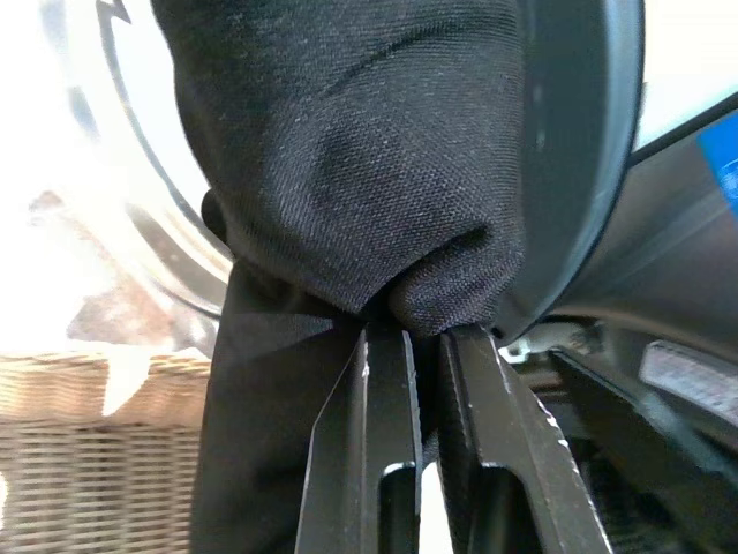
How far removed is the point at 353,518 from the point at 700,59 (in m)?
0.250

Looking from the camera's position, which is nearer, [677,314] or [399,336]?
[399,336]

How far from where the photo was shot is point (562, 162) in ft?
0.649

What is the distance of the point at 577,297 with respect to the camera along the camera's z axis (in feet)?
0.888

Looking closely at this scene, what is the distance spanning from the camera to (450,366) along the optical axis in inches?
3.33

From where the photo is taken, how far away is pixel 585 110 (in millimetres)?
185

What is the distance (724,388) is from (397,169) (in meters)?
0.215

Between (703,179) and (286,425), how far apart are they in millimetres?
228

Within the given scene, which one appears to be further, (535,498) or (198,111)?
(198,111)

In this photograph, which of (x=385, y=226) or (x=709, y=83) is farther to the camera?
(x=709, y=83)

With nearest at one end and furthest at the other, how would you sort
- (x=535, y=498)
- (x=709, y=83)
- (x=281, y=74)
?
(x=535, y=498)
(x=281, y=74)
(x=709, y=83)

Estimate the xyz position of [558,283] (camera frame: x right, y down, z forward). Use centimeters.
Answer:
(10.4, 0.1, 24.2)

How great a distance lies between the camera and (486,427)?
0.071 metres

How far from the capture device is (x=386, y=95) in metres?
0.088

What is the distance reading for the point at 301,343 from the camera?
11.4 centimetres

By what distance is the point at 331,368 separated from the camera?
11.1cm

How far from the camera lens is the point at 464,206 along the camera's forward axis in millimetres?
91

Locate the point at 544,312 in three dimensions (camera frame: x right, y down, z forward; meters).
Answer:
(0.103, 0.017, 0.259)

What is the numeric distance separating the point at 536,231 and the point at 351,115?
15.6cm

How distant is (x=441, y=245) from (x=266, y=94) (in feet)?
0.151

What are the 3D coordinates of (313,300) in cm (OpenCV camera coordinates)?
(-1.3, 0.5, 11.1)

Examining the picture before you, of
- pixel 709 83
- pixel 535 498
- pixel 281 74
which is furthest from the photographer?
pixel 709 83
